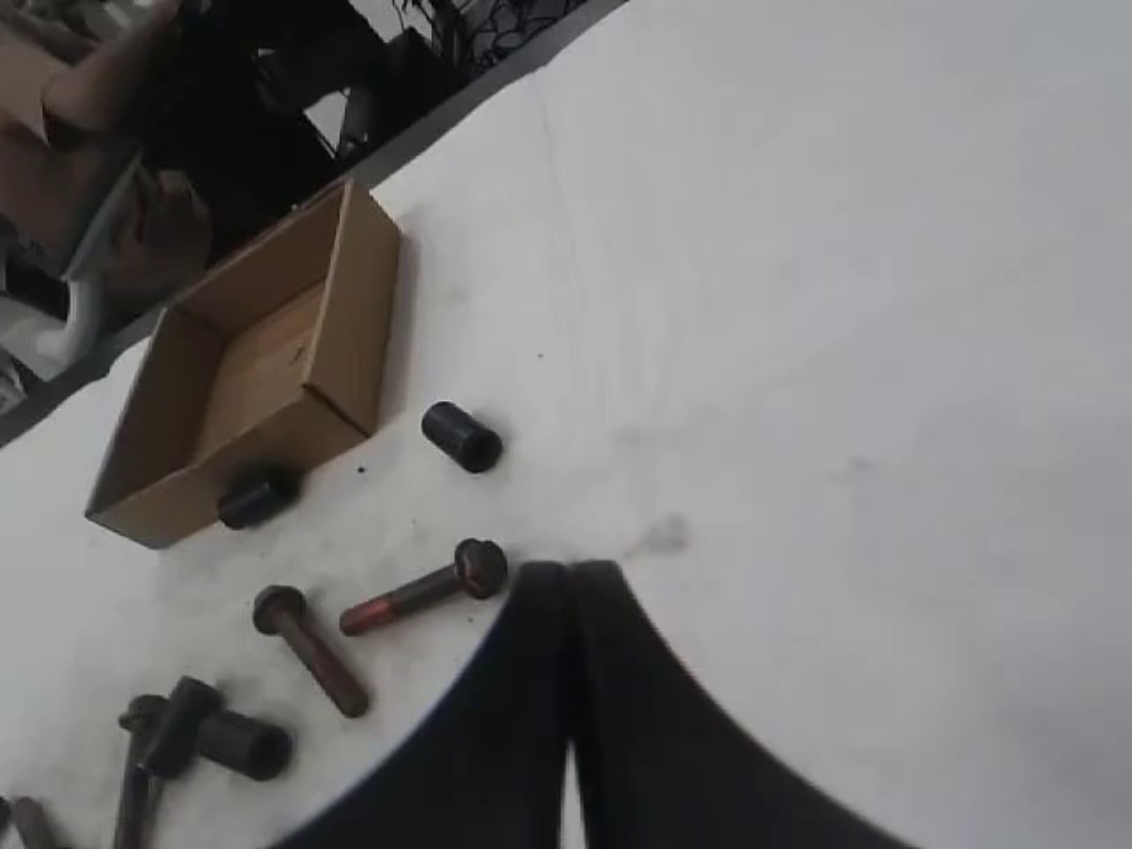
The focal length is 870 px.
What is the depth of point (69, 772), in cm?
37.8
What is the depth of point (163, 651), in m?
0.385
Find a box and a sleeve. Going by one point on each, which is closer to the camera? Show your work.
Box: at (354, 319), depth: about 39.4 cm
Sleeve: at (464, 435), depth: about 31.8 cm
Compare the depths: 31.8 < 39.4
Closer to the camera: sleeve
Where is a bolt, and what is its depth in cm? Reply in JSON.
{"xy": [423, 588], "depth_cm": 29.7}
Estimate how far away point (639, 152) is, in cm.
38.1
